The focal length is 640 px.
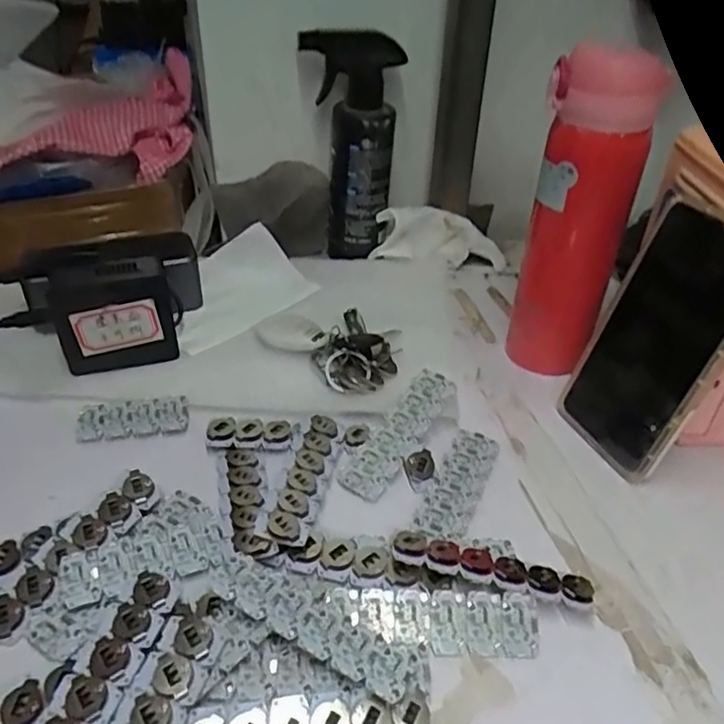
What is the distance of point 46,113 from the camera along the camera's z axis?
0.70 m

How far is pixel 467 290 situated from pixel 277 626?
0.40m

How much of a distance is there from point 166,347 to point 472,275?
308 millimetres

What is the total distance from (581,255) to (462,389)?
130 mm

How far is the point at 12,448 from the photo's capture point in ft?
1.37

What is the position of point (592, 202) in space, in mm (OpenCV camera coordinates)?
(156, -108, 431)

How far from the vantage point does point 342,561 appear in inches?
13.64

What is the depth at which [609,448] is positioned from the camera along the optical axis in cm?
44.0

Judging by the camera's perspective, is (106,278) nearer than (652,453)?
No

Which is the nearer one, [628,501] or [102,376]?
[628,501]

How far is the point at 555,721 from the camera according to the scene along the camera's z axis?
296mm

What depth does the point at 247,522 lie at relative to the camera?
0.35m

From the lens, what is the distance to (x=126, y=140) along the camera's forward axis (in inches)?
25.51

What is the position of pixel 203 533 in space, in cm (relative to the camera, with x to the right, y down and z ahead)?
(-8.9, 9.7, 35.8)

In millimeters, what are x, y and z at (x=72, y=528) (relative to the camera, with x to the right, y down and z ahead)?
(-163, 93, 358)

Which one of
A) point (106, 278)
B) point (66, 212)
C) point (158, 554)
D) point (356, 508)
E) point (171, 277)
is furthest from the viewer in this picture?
point (66, 212)

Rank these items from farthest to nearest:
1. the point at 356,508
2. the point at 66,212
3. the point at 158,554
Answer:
the point at 66,212
the point at 356,508
the point at 158,554

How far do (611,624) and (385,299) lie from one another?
0.32 m

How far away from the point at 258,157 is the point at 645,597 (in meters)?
0.59

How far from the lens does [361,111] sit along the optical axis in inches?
22.53

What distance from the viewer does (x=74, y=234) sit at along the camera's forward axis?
1.946 ft

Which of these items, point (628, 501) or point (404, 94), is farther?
point (404, 94)

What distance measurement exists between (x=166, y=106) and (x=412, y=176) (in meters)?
0.30
